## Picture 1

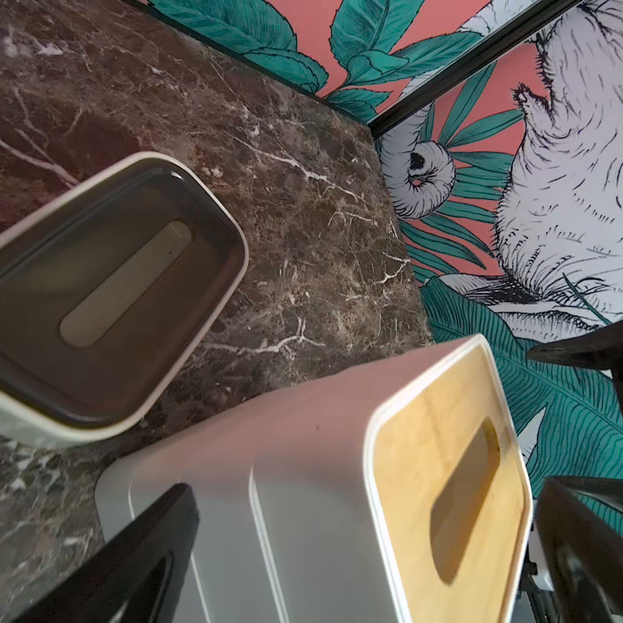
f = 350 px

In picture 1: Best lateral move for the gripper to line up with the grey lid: left.
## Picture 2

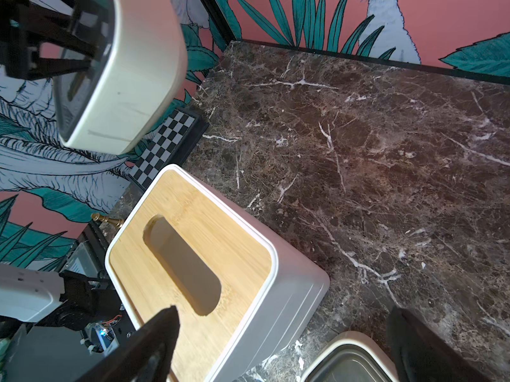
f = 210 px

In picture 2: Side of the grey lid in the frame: right.
